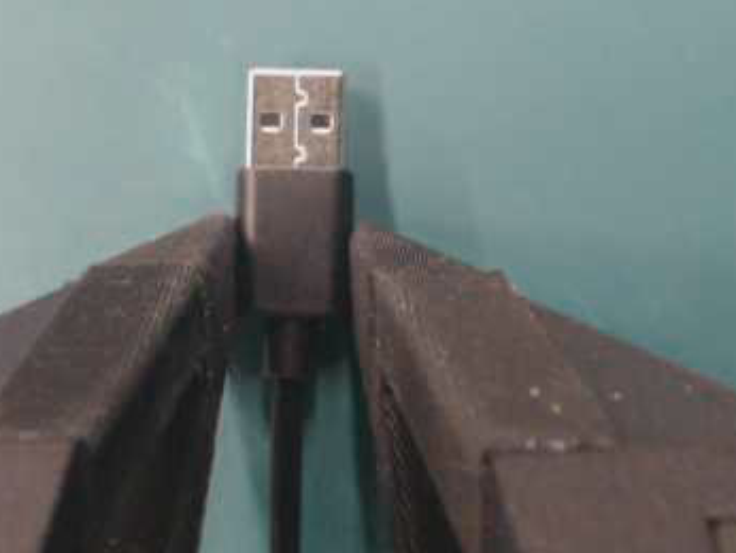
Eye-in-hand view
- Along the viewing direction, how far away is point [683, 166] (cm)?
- Roughly 14.6 centimetres.
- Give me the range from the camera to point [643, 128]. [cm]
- I'd say 14.7 centimetres.
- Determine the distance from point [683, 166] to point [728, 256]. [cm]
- Approximately 1.0 centimetres.
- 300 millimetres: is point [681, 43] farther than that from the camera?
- No.
